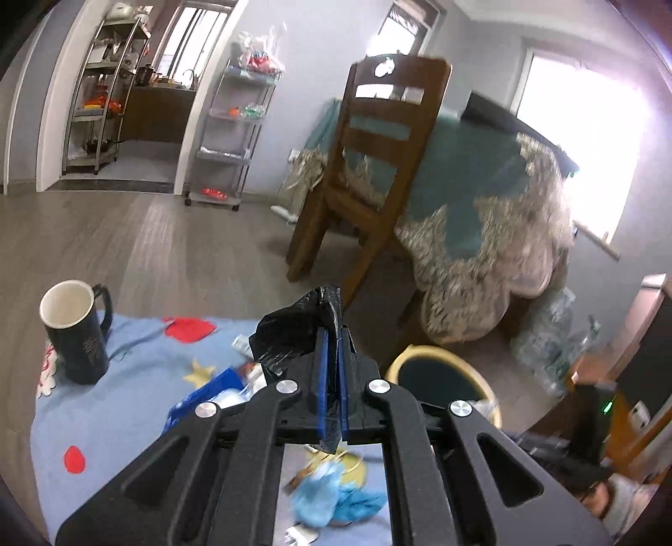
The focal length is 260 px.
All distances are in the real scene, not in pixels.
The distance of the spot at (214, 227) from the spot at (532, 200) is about 127.7 cm.
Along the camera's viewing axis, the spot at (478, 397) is 44.0 cm out.
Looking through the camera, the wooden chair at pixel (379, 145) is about 64.0 cm away.
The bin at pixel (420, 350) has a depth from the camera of 48.4 cm.
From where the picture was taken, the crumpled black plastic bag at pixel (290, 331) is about 13.7 cm away.
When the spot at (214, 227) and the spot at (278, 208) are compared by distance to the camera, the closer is the spot at (214, 227).
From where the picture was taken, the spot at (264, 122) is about 133.8 cm away.
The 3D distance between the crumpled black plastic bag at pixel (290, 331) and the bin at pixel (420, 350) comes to 41.7 cm.
